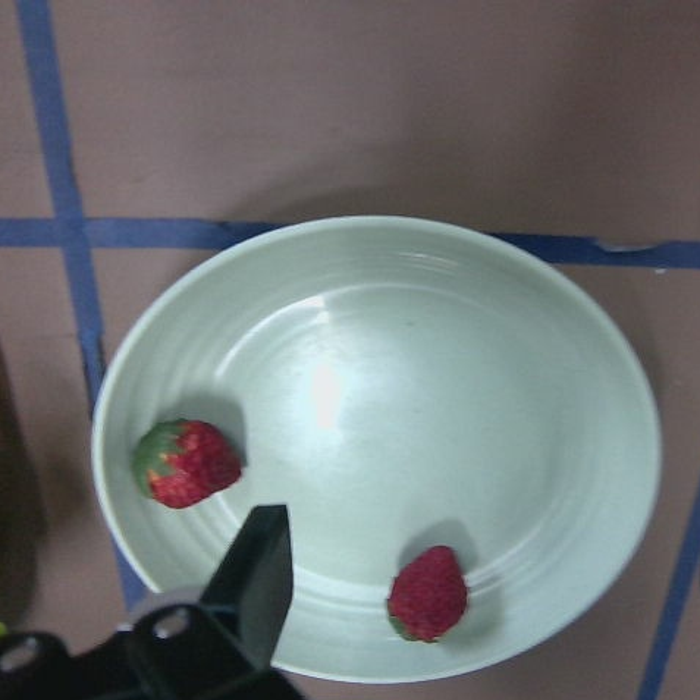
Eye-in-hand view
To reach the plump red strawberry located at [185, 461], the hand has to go left.
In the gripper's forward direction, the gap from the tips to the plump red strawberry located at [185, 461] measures 0.071 meters.
